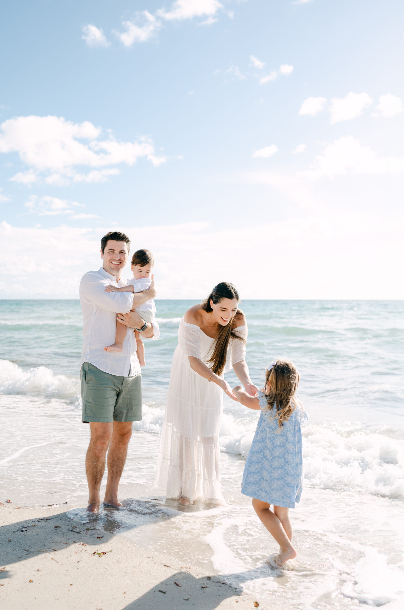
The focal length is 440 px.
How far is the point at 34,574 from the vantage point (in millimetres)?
2553

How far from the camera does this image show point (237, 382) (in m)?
9.84

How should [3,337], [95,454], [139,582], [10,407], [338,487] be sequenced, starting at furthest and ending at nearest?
[3,337] > [10,407] > [338,487] > [95,454] > [139,582]

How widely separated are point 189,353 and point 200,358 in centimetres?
18

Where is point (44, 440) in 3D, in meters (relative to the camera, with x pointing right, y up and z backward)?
(-2.12, -1.83, -5.89)

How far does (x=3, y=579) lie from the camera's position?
2.48m

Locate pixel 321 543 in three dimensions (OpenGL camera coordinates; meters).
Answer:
(0.92, -1.83, -3.35)

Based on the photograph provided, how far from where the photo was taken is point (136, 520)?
11.6 ft

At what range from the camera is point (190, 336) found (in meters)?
3.71

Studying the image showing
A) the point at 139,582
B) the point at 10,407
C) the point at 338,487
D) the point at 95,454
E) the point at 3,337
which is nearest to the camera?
the point at 139,582

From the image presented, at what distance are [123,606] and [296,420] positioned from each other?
153 cm

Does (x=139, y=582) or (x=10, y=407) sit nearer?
(x=139, y=582)

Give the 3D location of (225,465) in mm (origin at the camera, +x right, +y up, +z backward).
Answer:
(285, -1969, -5352)

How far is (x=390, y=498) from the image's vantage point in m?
4.44

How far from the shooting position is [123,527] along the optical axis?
10.9 feet

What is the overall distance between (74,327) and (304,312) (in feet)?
73.2

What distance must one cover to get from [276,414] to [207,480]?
1.39 meters

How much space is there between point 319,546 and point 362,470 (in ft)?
6.95

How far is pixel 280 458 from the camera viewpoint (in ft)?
9.76

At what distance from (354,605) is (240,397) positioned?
140cm

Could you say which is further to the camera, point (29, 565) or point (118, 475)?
point (118, 475)

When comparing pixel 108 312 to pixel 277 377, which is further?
pixel 108 312

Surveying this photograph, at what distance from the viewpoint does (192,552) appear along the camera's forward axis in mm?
3037
